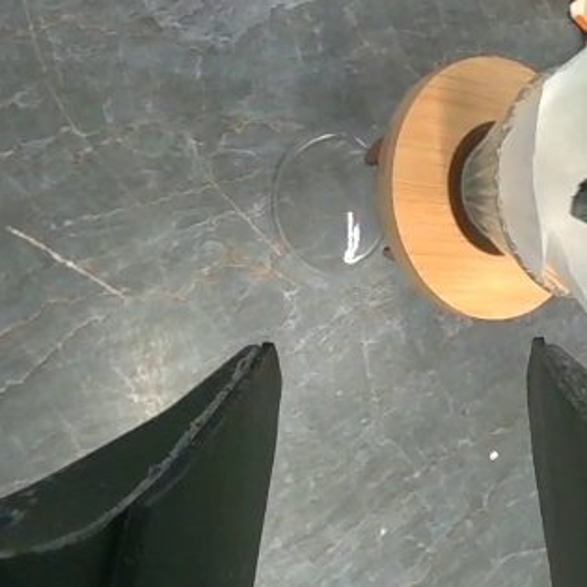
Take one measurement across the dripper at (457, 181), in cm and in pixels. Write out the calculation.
Physical size ~ 11.2 cm
Edge pixels: (451, 63), (466, 318)
Size in pixels = sqrt((466 - 451)**2 + (318 - 63)**2) = 255 px
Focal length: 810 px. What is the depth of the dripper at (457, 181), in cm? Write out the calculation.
Distance from the camera = focal length * physical size / size in pixels = 810 * 11.2 / 255 = 35.6 cm
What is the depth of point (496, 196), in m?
0.302
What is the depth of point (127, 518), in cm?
7.2
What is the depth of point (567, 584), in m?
0.112
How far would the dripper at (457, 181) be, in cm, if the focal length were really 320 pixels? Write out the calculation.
Distance from the camera = focal length * physical size / size in pixels = 320 * 11.2 / 255 = 14.1 cm
